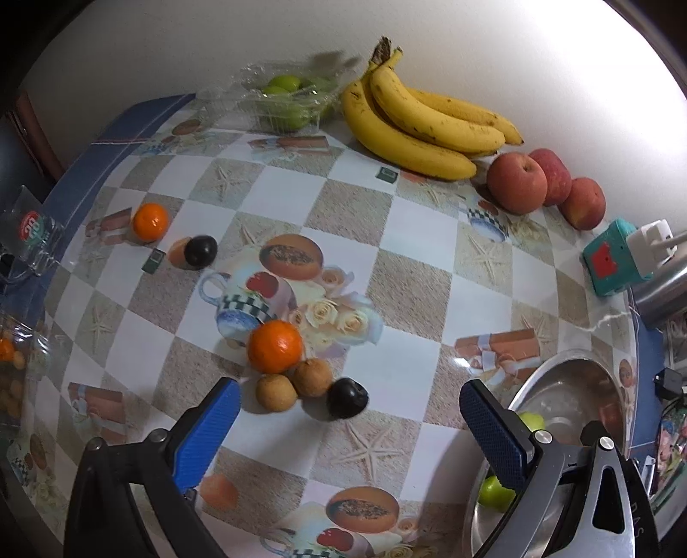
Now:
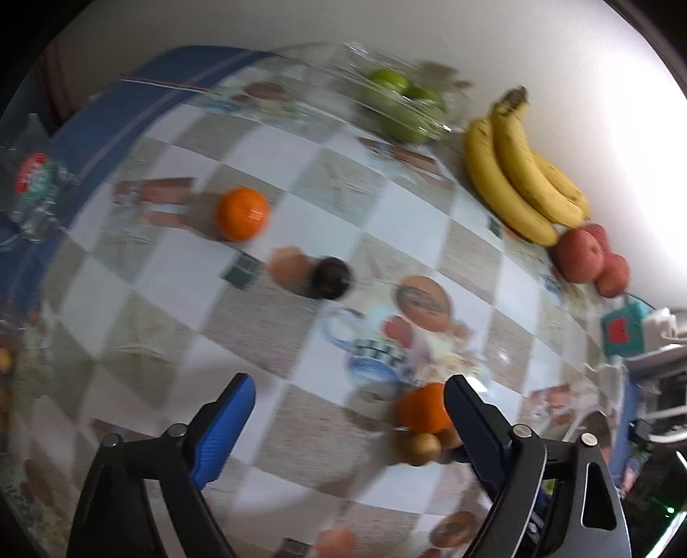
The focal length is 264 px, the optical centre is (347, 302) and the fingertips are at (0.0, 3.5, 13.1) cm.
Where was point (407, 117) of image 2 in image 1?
[288, 109]
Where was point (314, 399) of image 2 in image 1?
[192, 347]
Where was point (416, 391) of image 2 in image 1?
[255, 333]
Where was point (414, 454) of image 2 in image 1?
[260, 394]
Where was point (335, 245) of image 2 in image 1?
[215, 228]
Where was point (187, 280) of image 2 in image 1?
[123, 275]
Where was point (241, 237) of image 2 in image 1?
[153, 239]
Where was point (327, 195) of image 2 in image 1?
[214, 193]
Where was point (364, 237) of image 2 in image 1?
[238, 215]
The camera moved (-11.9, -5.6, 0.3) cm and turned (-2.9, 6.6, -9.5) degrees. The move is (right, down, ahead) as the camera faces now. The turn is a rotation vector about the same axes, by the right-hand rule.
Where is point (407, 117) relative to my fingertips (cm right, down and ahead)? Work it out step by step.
Same point in image 1: (288, 109)
Lens distortion: too large to triangulate
Depth by eye ≈ 20.6 cm
Right of the camera ≈ 5.8 cm
Down from the camera ≈ -18.0 cm
Offset = (right, down, depth) − fingertips = (5.8, -18.0, 20.6) − (0.0, 3.5, 13.1) = (5.8, -21.5, 7.5) cm
Would closing now pinch that exact spot? no
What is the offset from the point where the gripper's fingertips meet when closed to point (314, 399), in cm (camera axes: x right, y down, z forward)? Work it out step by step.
Same point in image 1: (192, 347)
Lens distortion: too large to triangulate
Depth by eye ≈ 15.6 cm
Right of the camera ≈ -2.1 cm
Down from the camera ≈ 6.1 cm
Offset = (right, down, depth) − fingertips = (-2.1, 6.1, 15.6) − (0.0, 3.5, 13.1) = (-2.1, 2.6, 2.5) cm
Would closing now pinch that exact spot? no
